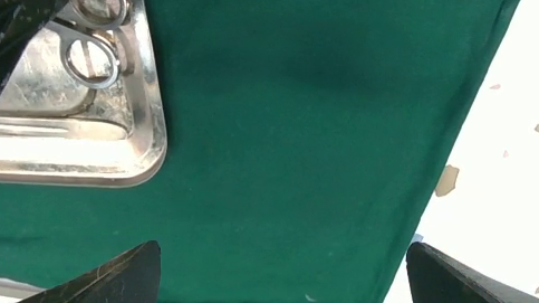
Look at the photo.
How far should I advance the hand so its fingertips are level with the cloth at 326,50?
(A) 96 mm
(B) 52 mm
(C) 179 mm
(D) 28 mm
(A)
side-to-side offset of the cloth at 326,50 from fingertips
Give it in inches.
0.7 in right
